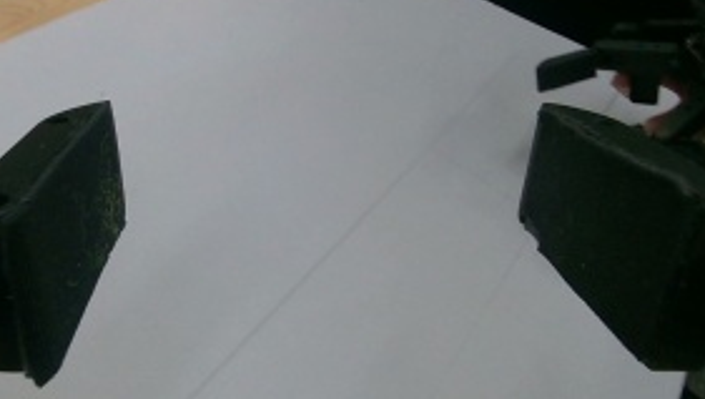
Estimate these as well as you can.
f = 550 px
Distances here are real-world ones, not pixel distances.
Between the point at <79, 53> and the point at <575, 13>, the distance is 100 cm.
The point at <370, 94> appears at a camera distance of 44 cm.
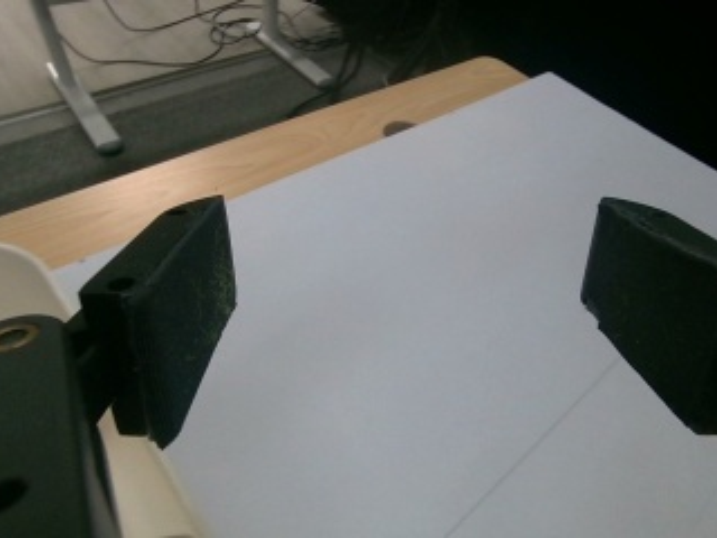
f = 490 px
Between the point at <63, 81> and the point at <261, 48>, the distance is 77 cm.
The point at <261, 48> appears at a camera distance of 203 cm.
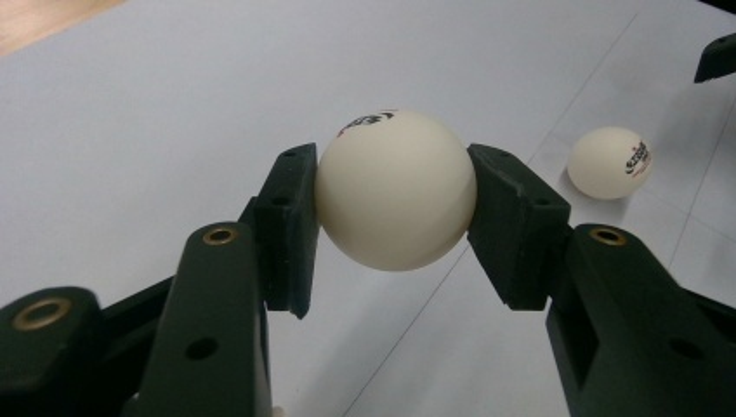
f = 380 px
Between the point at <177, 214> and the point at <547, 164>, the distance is 22 cm.
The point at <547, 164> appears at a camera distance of 23 cm.
